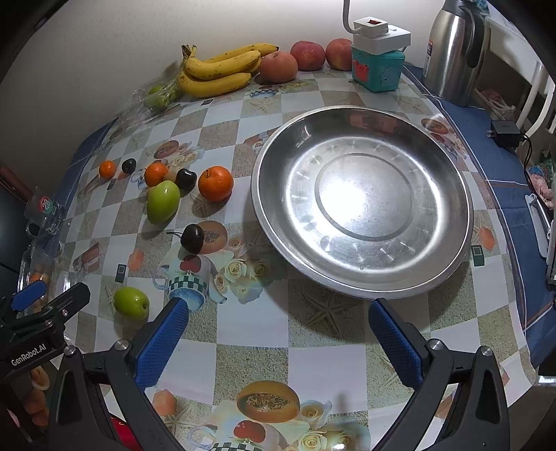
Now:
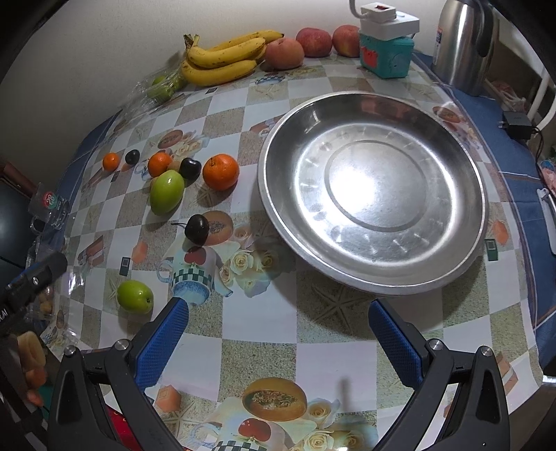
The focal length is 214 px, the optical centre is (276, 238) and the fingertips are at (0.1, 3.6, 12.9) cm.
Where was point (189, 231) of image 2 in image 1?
[184, 239]
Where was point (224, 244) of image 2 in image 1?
[219, 253]
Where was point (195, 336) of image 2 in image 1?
[190, 342]
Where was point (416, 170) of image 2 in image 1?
[403, 181]
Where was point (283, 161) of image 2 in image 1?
[275, 174]
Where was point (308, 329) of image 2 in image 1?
[299, 334]
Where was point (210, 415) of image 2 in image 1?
[205, 418]
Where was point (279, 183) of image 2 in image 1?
[271, 195]
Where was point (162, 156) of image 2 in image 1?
[159, 166]
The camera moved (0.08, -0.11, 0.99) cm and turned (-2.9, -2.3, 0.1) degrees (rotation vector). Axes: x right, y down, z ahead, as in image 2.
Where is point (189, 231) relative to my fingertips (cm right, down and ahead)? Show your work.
In image 1: (184, 239)
Lens distortion: small
Corrected for the turn = (184, 239) rotated by (2.9, 2.3, -0.1) degrees = (194, 228)
Shift in x = 194 - 189 = 5 px, too small to triangulate
Depth by eye ≈ 19.7 cm
Right of the camera ≈ -8.6 cm
Down from the camera ≈ -0.7 cm
From the fingertips = (right, down, depth) - fingertips = (-8.6, -0.7, 19.7) - (0.1, 3.6, 12.9) = (-8.7, -4.3, 6.8) cm
If I closed now, would that point be between the fingertips? no
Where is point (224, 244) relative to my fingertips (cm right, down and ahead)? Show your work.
In image 1: (219, 253)
Lens distortion: small
Corrected for the turn = (219, 253) rotated by (2.9, 2.3, -0.1) degrees = (228, 242)
Shift in x = 228 - 224 = 4 px, too small to triangulate
Depth by eye ≈ 20.1 cm
Right of the camera = (x - centre x) × depth / focal length = (224 - 276) × 20.1 / 214 = -4.9 cm
Down from the camera = (y - centre y) × depth / focal length = (244 - 238) × 20.1 / 214 = 0.6 cm
From the fingertips = (right, down, depth) - fingertips = (-4.9, 0.6, 20.1) - (0.1, 3.6, 12.9) = (-5.0, -3.0, 7.2) cm
If I closed now, would that point be between the fingertips? no
